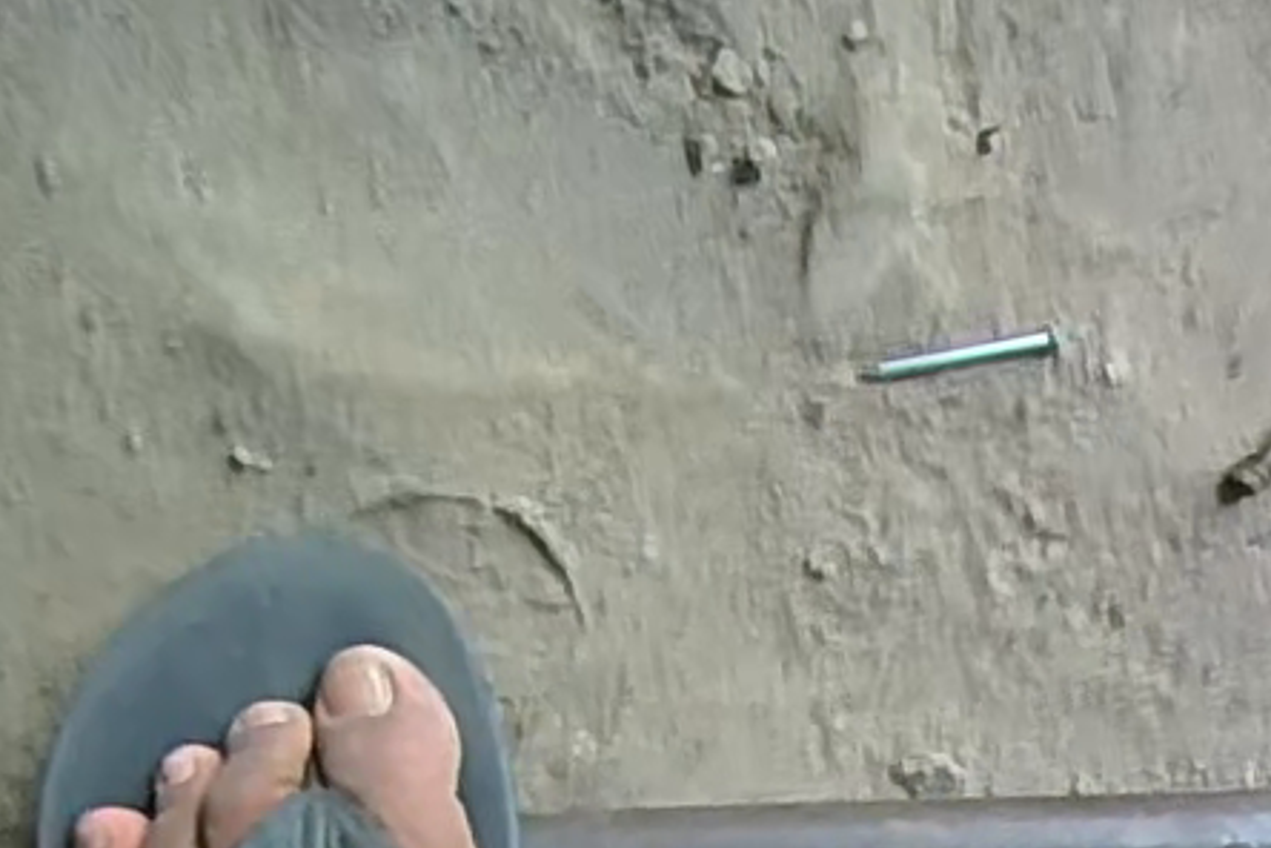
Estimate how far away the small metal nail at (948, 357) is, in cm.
43.4
